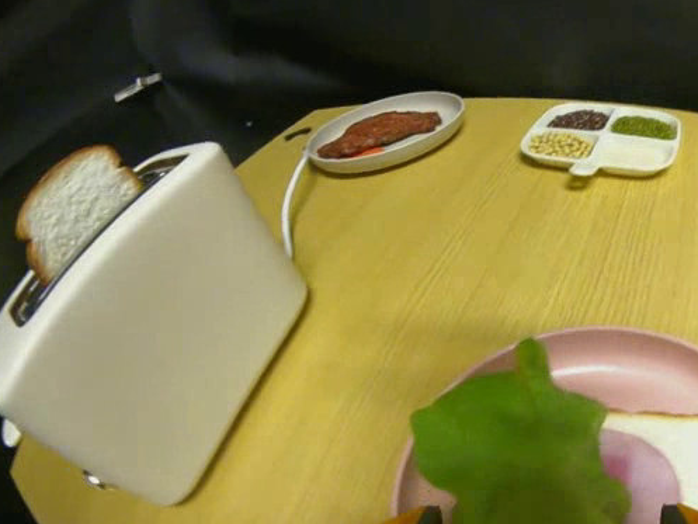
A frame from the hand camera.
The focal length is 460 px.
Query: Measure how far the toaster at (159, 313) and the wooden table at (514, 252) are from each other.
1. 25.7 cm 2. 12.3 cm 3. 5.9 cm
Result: 1
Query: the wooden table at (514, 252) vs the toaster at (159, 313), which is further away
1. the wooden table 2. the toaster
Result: 1
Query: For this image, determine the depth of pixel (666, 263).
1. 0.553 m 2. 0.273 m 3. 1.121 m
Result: 2
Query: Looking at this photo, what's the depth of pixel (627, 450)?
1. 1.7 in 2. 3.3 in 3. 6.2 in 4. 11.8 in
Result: 3
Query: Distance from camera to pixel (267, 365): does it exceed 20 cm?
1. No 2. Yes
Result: 2
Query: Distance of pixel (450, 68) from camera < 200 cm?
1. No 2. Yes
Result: 2
